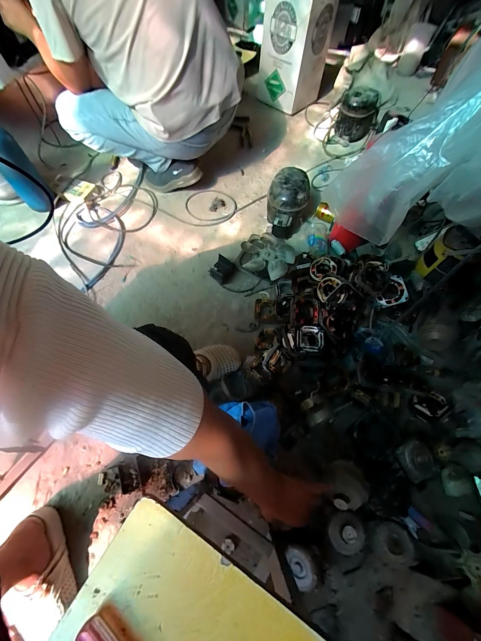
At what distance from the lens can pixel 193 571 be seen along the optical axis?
258mm

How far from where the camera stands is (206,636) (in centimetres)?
23.7

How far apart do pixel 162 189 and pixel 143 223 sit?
183 millimetres

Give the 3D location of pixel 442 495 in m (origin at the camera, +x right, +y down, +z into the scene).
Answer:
(0.499, 0.432, 0.650)

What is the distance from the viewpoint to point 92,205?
104.6 cm

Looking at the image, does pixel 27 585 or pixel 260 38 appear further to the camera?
pixel 260 38

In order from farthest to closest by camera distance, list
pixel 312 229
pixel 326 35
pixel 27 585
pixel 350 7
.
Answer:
pixel 350 7, pixel 326 35, pixel 312 229, pixel 27 585

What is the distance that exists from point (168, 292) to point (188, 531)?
741 mm

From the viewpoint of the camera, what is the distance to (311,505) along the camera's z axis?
1.592 feet

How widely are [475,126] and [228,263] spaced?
26.22 inches

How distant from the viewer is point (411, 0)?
4.349ft

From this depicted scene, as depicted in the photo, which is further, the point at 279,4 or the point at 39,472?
the point at 279,4

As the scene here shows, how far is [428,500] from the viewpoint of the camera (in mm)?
657

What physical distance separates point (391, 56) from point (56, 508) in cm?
258.1

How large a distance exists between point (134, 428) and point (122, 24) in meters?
0.923

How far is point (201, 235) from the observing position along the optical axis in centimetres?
102.1

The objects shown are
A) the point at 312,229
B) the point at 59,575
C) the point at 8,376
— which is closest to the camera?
the point at 8,376

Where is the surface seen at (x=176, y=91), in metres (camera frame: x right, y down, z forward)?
(-0.180, -0.646, 0.742)

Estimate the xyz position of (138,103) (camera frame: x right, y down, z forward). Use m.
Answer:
(-0.301, -0.640, 0.776)

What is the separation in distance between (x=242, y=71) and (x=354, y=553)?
142.0 cm

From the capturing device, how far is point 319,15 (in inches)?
39.90

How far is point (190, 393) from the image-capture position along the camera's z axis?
26.7 centimetres

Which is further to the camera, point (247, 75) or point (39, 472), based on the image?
point (247, 75)
